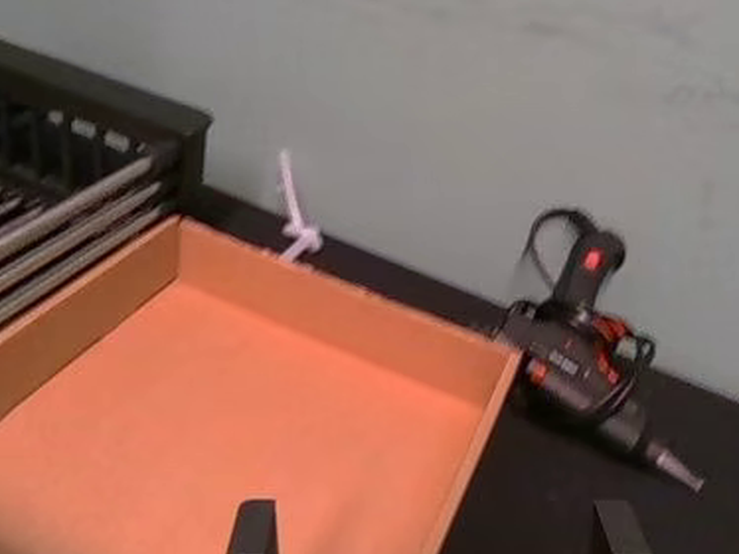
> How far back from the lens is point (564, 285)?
I'd estimate 40.9 cm.
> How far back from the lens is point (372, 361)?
I'd estimate 40.9 cm.
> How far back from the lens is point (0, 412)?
I'd estimate 33.9 cm.
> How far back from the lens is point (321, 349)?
I'd estimate 41.3 cm.
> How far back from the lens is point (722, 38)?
I'd estimate 36.7 cm.
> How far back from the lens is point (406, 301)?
I'd estimate 46.4 cm.
